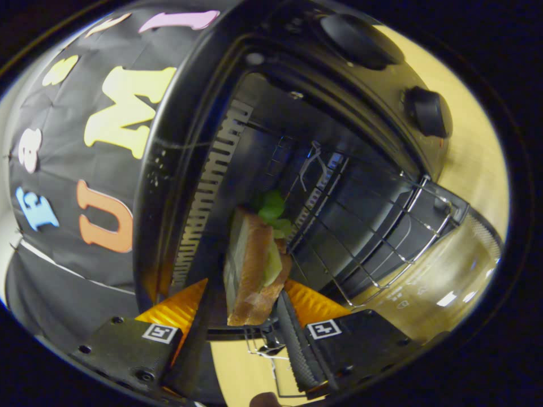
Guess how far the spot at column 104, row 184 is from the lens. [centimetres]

Estimated at 45.1 cm.

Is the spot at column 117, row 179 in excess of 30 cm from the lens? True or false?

True

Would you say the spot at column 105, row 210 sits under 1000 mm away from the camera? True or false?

True

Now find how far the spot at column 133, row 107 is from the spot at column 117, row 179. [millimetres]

Roughly 286 mm in a straight line.

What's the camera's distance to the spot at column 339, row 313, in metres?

About 0.080 m.

